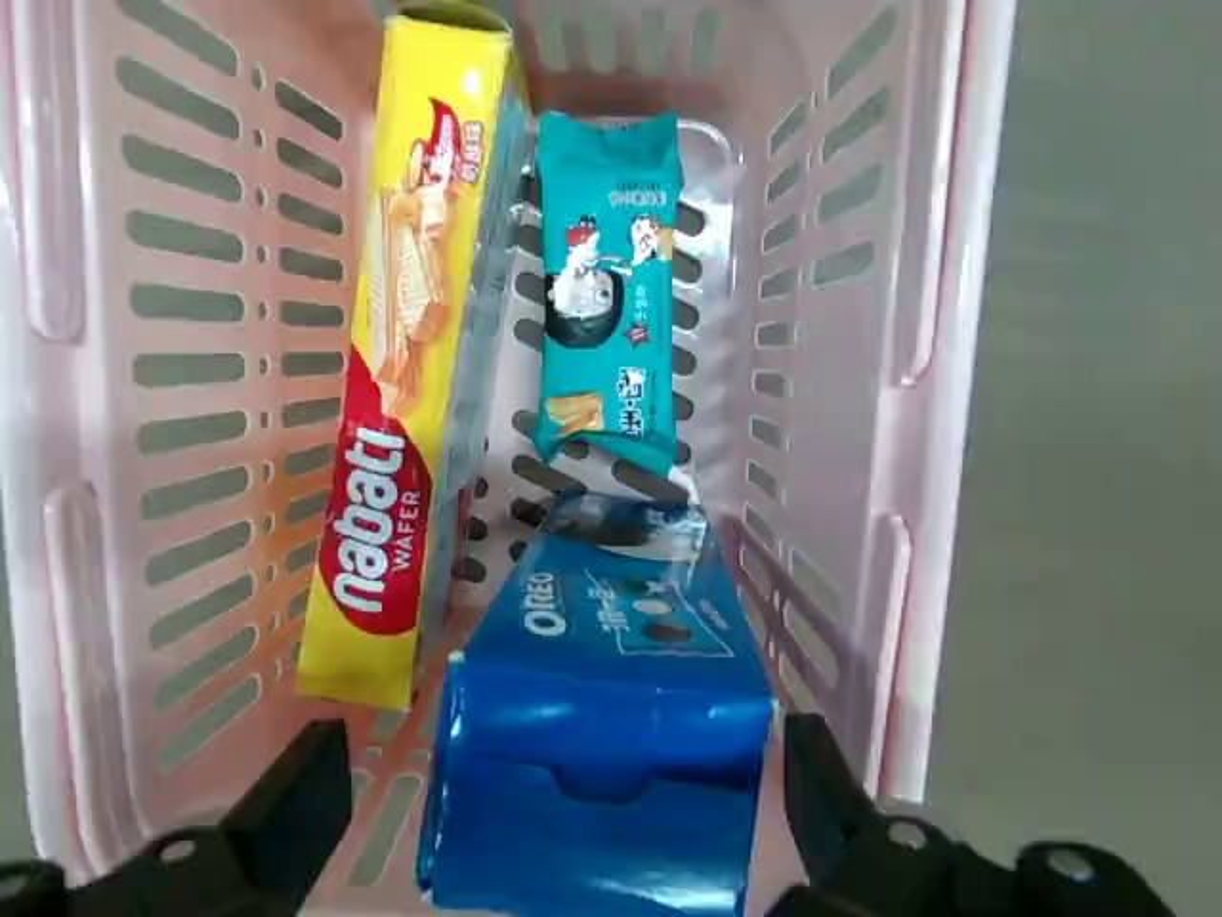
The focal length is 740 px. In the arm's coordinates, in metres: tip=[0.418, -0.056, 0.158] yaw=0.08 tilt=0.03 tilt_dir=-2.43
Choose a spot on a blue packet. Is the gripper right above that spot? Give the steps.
Blue packet: pixel (602, 734)
Spot straight below the gripper: (573, 720)
Gap right in the picture: about 0.007 m
Gap up in the picture: about 0.007 m
Picture right, in the arm's axes = (cos(yaw), sin(yaw)) = (cos(0.08), sin(0.08)) = (0.997, 0.080)
Picture up, in the arm's axes = (-sin(yaw), cos(yaw)) = (-0.080, 0.997)
Move = gap right * picture right + gap up * picture up = 0.007 * (0.997, 0.080) + 0.007 * (-0.080, 0.997) = (0.006, 0.008) m
New position = tip + move = (0.418, -0.056) + (0.006, 0.008) = (0.424, -0.048) m
Distance to move = sqrt(0.006^2 + 0.008^2) = 0.010 m
Lined up (within 0.02 m)? 0.010 < 0.02, so yes
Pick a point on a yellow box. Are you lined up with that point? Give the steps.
Yellow box: pixel (405, 346)
Spot straight below the gripper: (573, 720)
Gap right in the picture: about -0.050 m
Gap up in the picture: about 0.079 m
Picture right, in the arm's axes = (cos(yaw), sin(yaw)) = (cos(0.08), sin(0.08)) = (0.997, 0.080)
Picture up, in the arm's axes = (-sin(yaw), cos(yaw)) = (-0.080, 0.997)
Move = gap right * picture right + gap up * picture up = -0.050 * (0.997, 0.080) + 0.079 * (-0.080, 0.997) = (-0.056, 0.075) m
New position = tip + move = (0.418, -0.056) + (-0.056, 0.075) = (0.362, 0.019) m
Distance to move = sqrt((-0.056)^2 + 0.075^2) = 0.094 m
Lined up (within 0.02 m)? 0.094 >= 0.02, so no
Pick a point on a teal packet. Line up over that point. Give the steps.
Teal packet: pixel (606, 285)
Spot straight below the gripper: (573, 720)
Gap right in the picture: about 0.003 m
Gap up in the picture: about 0.101 m
Picture right, in the arm's axes = (cos(yaw), sin(yaw)) = (cos(0.08), sin(0.08)) = (0.997, 0.080)
Picture up, in the arm's axes = (-sin(yaw), cos(yaw)) = (-0.080, 0.997)
Move = gap right * picture right + gap up * picture up = 0.003 * (0.997, 0.080) + 0.101 * (-0.080, 0.997) = (-0.005, 0.101) m
New position = tip + move = (0.418, -0.056) + (-0.005, 0.101) = (0.413, 0.045) m
Distance to move = sqrt((-0.005)^2 + 0.101^2) = 0.101 m
Lined up before the move (within 0.02 m)? 0.101 >= 0.02, so no
